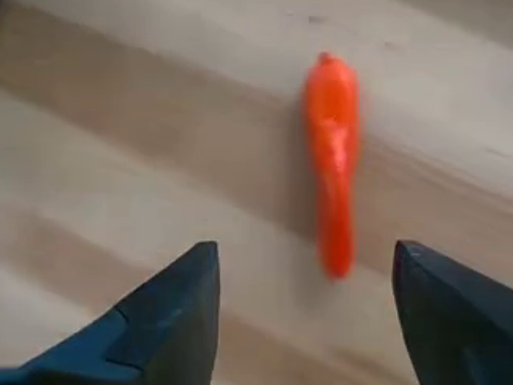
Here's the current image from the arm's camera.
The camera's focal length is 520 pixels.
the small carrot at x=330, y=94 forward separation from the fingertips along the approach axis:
41 millimetres
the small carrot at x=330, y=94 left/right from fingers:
right 6 millimetres
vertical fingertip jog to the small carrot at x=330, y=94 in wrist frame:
up 27 millimetres
